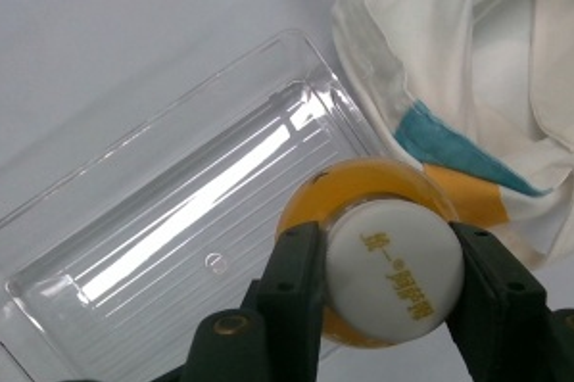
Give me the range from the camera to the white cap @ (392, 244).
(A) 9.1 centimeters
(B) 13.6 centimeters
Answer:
A
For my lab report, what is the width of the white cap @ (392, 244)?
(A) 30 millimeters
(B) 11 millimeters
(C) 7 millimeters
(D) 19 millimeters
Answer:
A
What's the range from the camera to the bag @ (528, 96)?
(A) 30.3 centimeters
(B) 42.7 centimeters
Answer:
A
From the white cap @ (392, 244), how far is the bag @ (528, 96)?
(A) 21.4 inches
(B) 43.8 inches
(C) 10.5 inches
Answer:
C
